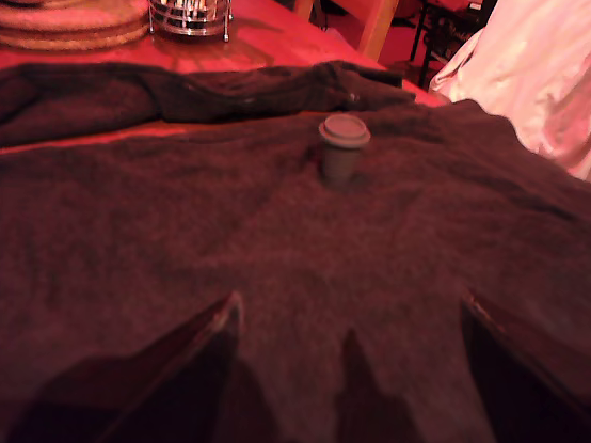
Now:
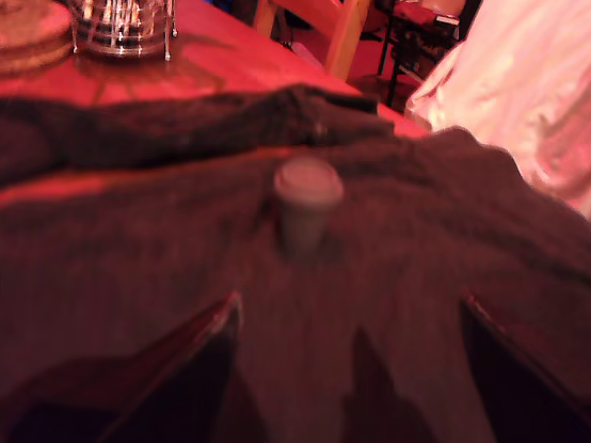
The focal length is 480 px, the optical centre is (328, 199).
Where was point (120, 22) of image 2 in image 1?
[190, 8]
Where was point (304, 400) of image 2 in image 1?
[338, 267]
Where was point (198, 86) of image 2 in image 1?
[253, 62]
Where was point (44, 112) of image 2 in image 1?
[145, 76]
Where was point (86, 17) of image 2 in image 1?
[163, 3]
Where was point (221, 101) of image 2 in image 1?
[274, 73]
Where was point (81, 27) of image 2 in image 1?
[157, 11]
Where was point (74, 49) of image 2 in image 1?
[150, 30]
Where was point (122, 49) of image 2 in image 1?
[190, 31]
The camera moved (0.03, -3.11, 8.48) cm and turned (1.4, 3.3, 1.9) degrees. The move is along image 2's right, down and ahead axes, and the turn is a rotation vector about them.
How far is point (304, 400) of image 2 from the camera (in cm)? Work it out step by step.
Same point in image 1: (338, 267)
Lens distortion: small
Without the rotation = (338, 267) rotated by (-1.4, -3.3, -1.9) degrees = (313, 279)
Disparity in y = 279 − 400 = -121 px
Pixels from centre = 279 − 199 = 80 px
Depth = (focal length × move down − pixels from centre × move ahead) ÷ disparity = (480 × (-3.11) − 80 × 8.48) ÷ (-121) = (-1492.8 − 678.4) ÷ (-121) = -2171.2 ÷ (-121) = 17.9 cm
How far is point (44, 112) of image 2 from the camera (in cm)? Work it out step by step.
Same point in image 1: (145, 76)
Lens distortion: small
Without the rotation = (145, 76) rotated by (-1.4, -3.3, -1.9) degrees = (110, 92)
Disparity in x = 110 − 44 = 66 px
Pixels from centre = 110 − 328 = -218 px
Depth = (focal length × move right − pixels from centre × move ahead) ÷ disparity = (480 × 0.03 − (-218) × 8.48) ÷ 66 = (14.4 − (-1848.64)) ÷ 66 = 1863.04 ÷ 66 = 28.2 cm
